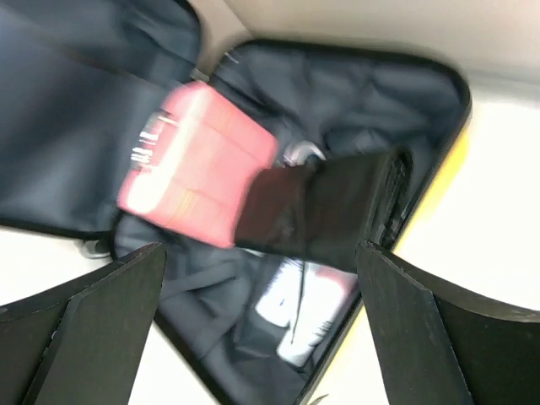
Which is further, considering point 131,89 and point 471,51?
point 131,89

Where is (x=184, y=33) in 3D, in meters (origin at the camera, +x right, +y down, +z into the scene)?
(-0.141, -0.278, 0.536)

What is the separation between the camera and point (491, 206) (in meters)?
0.367

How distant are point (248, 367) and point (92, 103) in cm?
45.5

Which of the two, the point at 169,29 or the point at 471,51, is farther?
the point at 169,29

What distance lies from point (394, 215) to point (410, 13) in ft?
0.919

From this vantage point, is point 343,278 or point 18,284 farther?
point 18,284

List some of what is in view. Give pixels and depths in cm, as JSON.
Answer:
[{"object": "pouch", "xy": [325, 207], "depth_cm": 32.9}]

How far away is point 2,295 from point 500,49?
875mm

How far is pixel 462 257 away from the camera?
36.3 centimetres

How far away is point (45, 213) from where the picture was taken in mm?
509

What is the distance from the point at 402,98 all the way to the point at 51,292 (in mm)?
395

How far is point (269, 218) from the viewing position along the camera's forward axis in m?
0.403

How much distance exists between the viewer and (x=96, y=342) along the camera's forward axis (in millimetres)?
91

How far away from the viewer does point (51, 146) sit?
50.3 centimetres

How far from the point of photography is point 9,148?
18.51 inches

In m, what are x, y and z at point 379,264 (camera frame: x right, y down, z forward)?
(0.038, 0.021, 0.116)

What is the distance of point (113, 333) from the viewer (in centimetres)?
10.0
